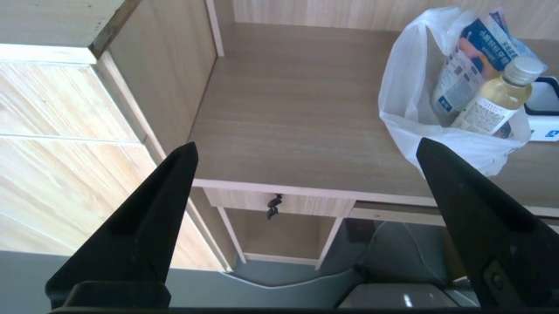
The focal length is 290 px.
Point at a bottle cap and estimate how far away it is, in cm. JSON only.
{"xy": [525, 69], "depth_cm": 38.4}
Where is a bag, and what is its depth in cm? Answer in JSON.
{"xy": [420, 52], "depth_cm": 57.0}
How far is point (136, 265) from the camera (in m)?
0.081
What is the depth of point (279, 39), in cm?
70.2
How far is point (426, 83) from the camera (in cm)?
58.8
